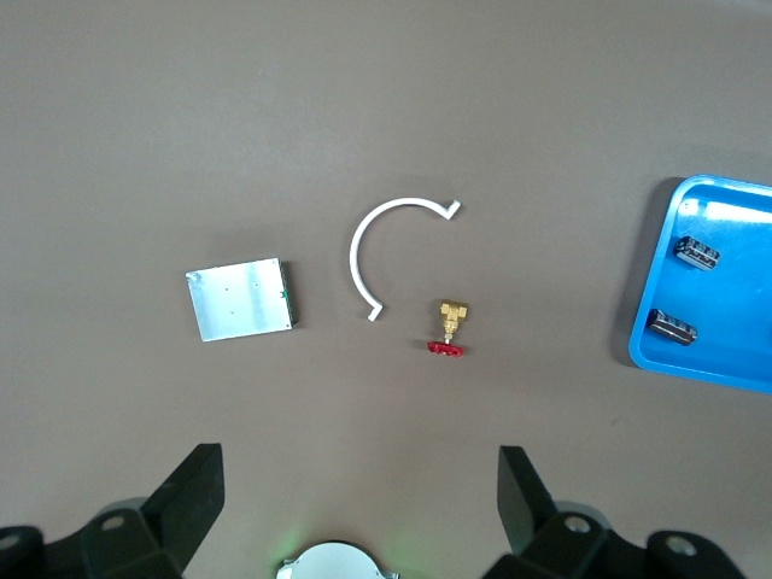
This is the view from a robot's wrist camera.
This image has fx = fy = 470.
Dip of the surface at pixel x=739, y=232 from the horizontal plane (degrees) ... 0
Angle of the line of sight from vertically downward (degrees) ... 10
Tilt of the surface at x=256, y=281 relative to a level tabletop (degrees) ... 1
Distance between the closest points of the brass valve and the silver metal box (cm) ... 20.0
